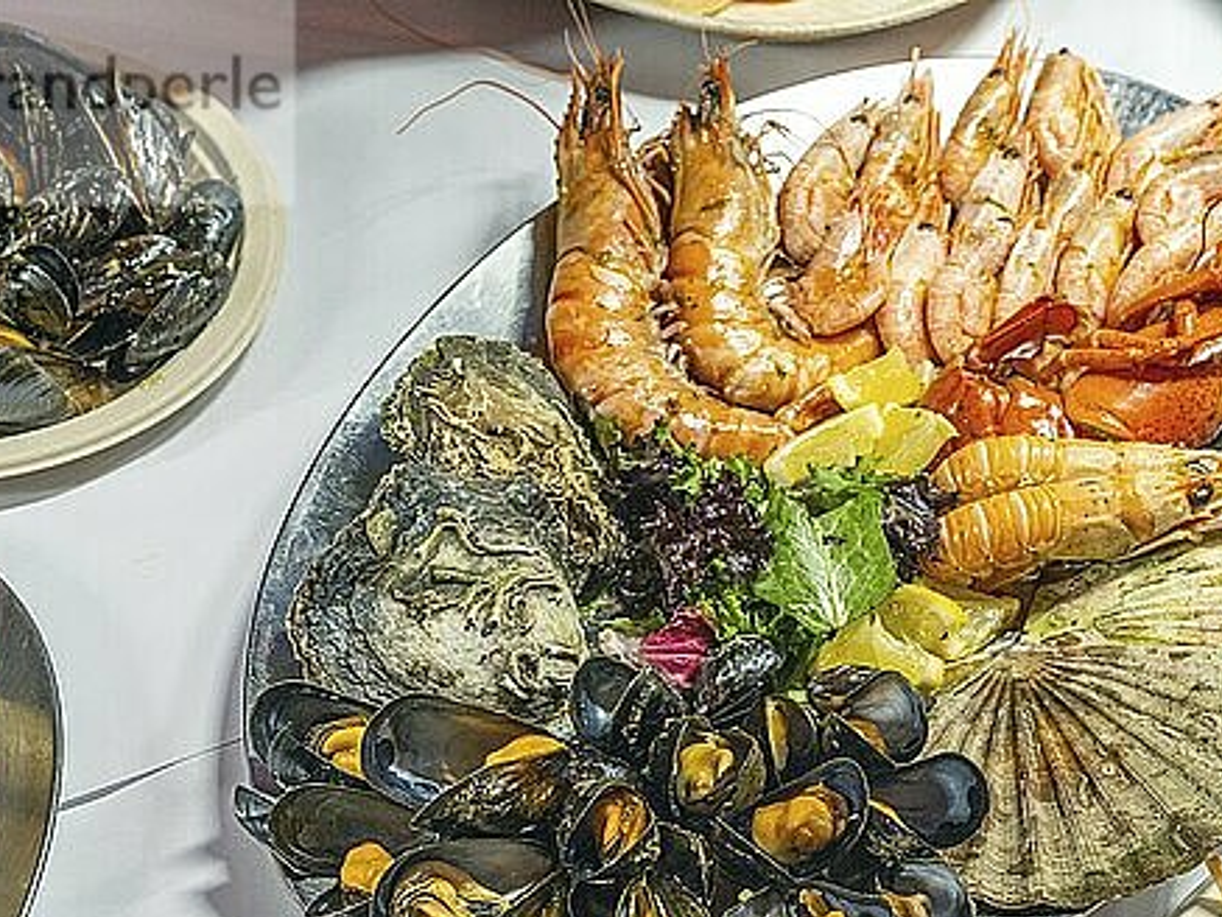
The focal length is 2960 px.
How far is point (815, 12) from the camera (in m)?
1.18
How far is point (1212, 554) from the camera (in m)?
1.00
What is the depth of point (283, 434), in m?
1.13
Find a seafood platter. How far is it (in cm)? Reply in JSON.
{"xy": [823, 557], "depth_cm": 100.3}
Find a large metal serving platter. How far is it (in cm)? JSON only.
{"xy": [521, 320], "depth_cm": 110.2}
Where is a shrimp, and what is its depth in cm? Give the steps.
Location: (624, 286)
Edge pixels: (574, 65), (680, 443)
Size in pixels = sqrt((680 - 574)^2 + (443 - 65)^2) = 393 px
Real size: about 14.3 cm
Distance = focal length * real size / size in pixels = 2960 * 14.3 / 393 = 107.7 cm
